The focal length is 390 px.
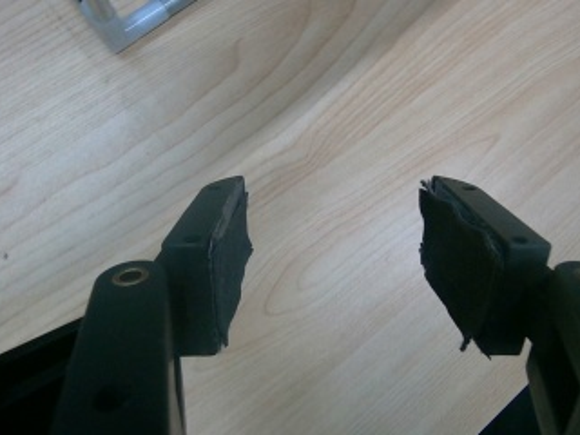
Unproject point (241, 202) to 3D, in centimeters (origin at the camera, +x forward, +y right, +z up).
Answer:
(10.9, -1.3, 0.4)

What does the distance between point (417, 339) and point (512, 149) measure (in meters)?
0.131

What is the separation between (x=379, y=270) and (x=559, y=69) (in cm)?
18.0

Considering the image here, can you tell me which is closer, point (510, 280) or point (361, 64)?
point (510, 280)

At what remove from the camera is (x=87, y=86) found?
0.211 m

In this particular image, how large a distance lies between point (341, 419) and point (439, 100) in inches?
7.56

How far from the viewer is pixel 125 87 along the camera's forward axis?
0.701ft

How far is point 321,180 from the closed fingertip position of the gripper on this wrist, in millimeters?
115

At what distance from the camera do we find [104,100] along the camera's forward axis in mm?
212

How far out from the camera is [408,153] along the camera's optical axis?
228mm

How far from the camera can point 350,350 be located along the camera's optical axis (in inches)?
8.39

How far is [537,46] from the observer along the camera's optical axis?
24.6cm

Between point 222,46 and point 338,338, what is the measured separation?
17.4 cm

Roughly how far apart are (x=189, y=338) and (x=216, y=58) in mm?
178

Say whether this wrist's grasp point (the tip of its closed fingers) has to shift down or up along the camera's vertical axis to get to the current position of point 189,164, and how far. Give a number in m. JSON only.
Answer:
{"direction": "up", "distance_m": 0.024}

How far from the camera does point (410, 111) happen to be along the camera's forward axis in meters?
0.231

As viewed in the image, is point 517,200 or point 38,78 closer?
point 38,78

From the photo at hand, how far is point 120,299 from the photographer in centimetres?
7.1

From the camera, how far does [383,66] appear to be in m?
0.232

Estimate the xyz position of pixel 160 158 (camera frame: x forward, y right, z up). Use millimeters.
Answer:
(212, -68, 31)

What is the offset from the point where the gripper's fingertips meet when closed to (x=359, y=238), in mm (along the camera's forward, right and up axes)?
(113, 29, -16)

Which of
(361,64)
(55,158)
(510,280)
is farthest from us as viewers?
(361,64)

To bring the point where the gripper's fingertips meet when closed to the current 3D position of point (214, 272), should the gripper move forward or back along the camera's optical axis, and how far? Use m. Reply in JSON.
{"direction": "back", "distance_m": 0.025}

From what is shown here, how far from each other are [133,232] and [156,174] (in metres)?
0.032

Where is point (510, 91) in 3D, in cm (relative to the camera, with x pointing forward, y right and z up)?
(24.1, 13.9, 8.0)

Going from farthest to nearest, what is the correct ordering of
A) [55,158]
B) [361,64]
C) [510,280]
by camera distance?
1. [361,64]
2. [55,158]
3. [510,280]
